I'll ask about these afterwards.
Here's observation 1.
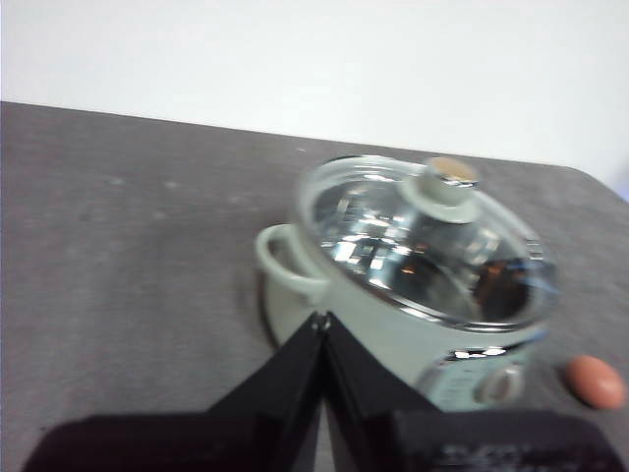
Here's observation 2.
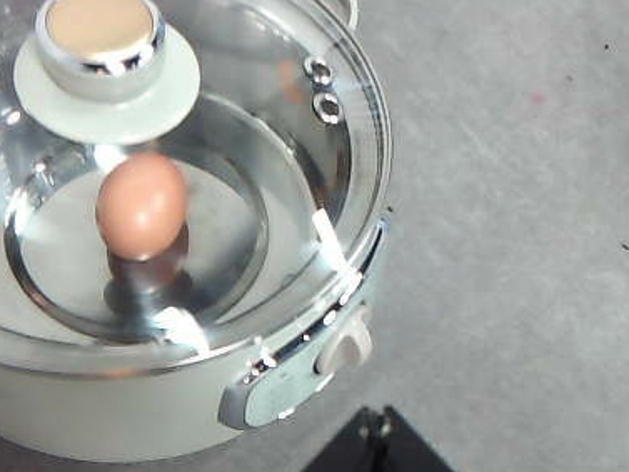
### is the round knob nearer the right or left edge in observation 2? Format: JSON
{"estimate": "left"}

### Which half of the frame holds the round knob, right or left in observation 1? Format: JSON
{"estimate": "right"}

